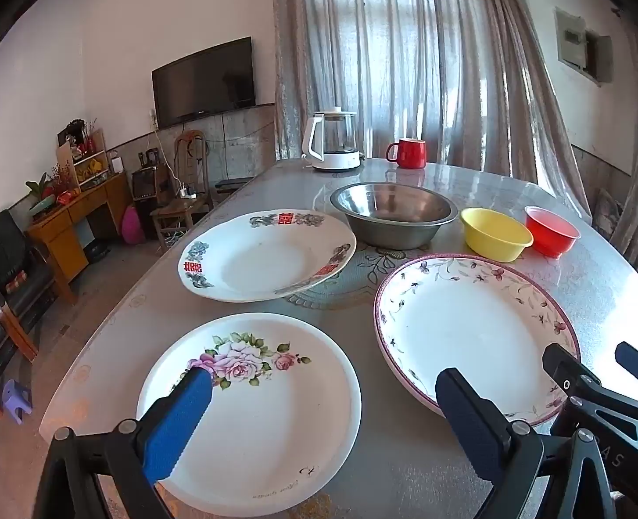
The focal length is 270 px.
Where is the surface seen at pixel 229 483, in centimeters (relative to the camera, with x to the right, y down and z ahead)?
(-5.5, 13.1, 11.3)

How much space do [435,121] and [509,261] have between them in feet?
5.57

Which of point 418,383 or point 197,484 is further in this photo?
point 418,383

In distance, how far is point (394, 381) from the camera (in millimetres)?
181

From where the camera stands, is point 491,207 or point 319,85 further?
point 319,85

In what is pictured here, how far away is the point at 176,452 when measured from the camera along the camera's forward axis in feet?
0.20

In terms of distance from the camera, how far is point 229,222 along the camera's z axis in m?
0.36

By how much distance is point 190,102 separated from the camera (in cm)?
180.2

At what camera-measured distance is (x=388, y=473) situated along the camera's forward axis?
122 millimetres

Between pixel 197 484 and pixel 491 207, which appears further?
pixel 491 207

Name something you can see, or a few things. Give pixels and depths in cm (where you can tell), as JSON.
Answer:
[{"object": "white kettle", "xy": [332, 141], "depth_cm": 66.8}, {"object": "red bowl", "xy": [551, 231], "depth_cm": 29.6}, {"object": "steel bowl", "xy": [391, 214]}, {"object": "wooden cabinet", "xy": [75, 220]}, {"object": "red mug", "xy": [409, 152], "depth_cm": 71.6}, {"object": "yellow bowl", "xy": [496, 233]}]

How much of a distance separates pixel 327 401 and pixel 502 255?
29.2 centimetres

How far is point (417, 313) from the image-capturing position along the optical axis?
0.768 feet

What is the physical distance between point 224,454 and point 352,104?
1.97 m

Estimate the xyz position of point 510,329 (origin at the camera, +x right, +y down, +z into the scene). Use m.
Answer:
(0.185, 0.062, 0.206)

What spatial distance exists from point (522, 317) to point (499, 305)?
1.16 inches

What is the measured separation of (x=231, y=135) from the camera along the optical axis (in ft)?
6.45

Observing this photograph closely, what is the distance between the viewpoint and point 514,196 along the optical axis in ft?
1.90
